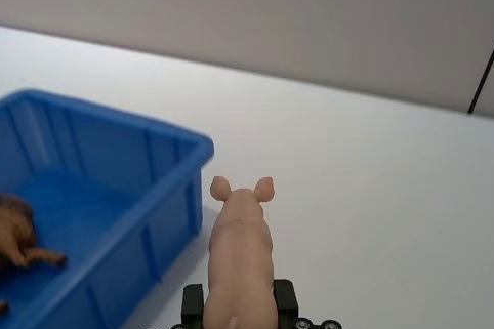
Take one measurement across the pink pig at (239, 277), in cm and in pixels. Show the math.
Actual size ≈ 2.7 cm
Endpoints: (208, 277), (273, 277)
Apparent size = 273 − 208 = 65 px
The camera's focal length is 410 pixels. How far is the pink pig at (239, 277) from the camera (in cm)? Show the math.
Distance from the camera = focal length × actual size / apparent size = 410 × 2.7 / 65 = 17.0 cm
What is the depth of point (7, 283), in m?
0.260
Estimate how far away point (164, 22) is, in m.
0.528
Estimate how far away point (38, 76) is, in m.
0.509
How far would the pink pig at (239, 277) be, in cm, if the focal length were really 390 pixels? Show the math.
Distance from the camera = focal length × actual size / apparent size = 390 × 2.7 / 65 = 16.2 cm
